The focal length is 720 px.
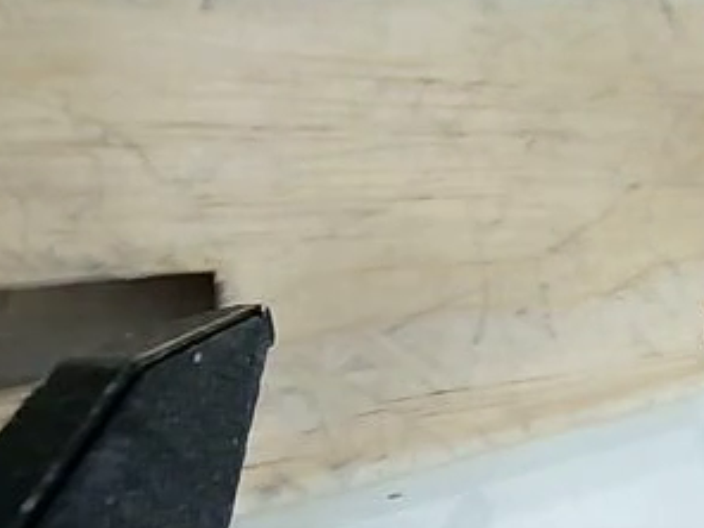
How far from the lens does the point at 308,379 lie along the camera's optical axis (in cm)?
11.5

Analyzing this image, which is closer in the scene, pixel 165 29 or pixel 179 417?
pixel 179 417

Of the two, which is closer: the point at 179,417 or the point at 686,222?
the point at 179,417

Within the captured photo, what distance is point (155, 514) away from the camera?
7.5 cm

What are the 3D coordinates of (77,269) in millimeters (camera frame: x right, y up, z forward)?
(-37, -1, 109)

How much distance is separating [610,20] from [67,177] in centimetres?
10.3

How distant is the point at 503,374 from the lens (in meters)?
0.12

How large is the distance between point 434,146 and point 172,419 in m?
0.07

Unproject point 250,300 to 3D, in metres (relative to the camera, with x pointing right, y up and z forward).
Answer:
(-0.015, -0.006, 0.114)

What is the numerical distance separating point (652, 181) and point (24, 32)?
108 millimetres

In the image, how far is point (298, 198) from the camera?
0.12 meters

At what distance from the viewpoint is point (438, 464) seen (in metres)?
0.12

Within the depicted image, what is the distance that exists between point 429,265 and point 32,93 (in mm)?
62

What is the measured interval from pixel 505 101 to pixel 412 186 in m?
0.03

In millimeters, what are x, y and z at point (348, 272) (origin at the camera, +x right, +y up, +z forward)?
(0, -1, 119)

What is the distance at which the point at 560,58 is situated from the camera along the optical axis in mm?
136

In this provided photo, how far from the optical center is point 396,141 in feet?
0.41

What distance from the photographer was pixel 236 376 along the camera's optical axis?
0.09m

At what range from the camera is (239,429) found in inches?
3.66

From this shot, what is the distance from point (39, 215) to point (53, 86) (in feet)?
0.06
